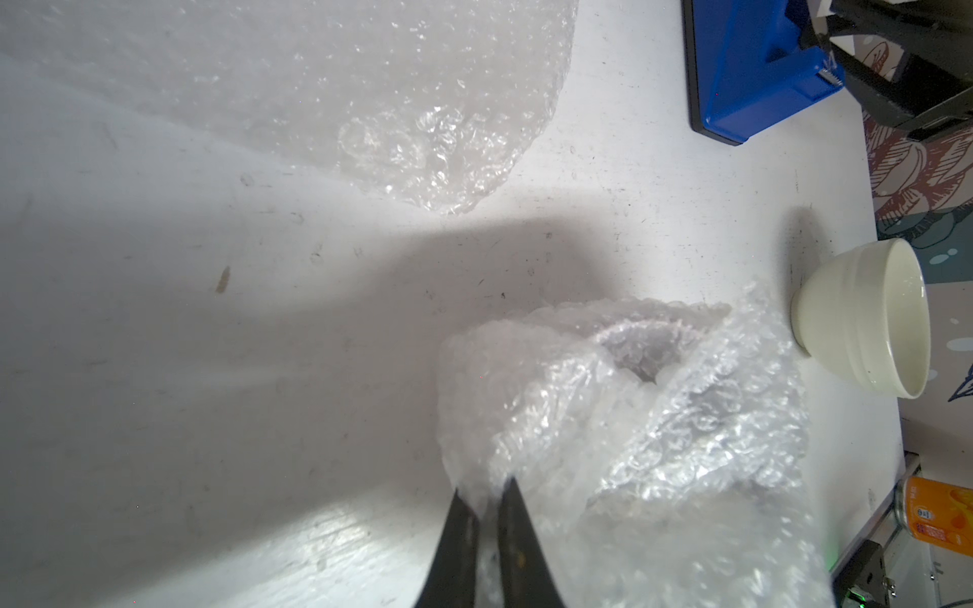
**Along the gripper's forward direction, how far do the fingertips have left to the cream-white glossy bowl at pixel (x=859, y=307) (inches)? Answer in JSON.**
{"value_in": 6.1}

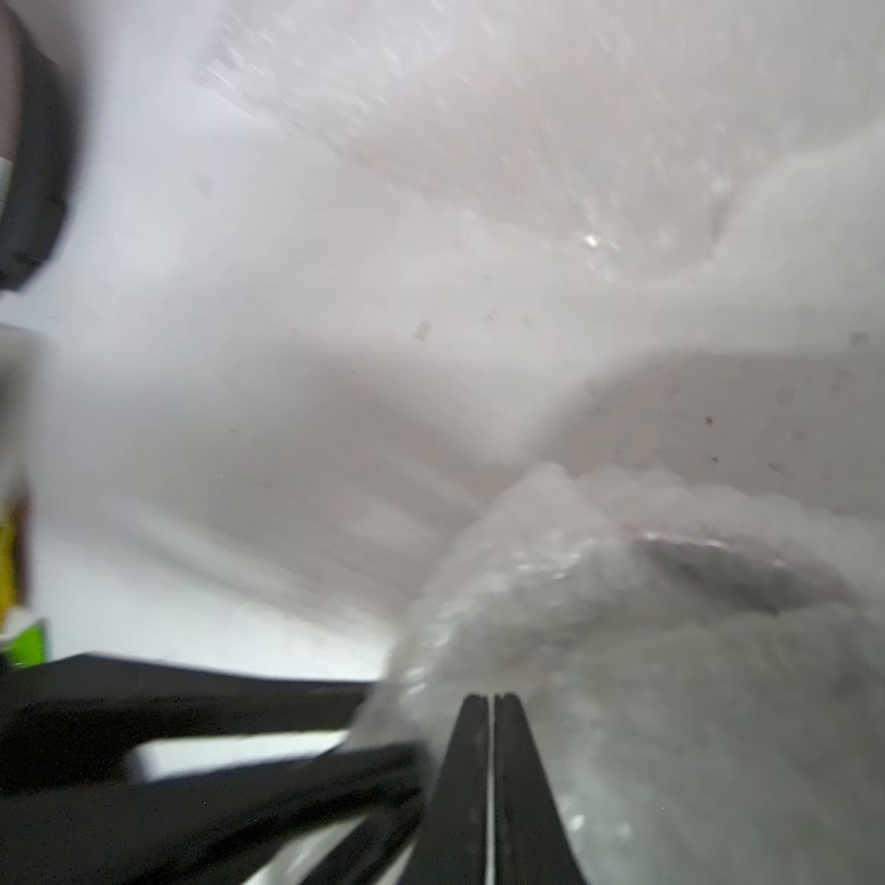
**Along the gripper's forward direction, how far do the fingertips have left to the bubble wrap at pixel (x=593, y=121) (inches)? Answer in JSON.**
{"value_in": 5.0}

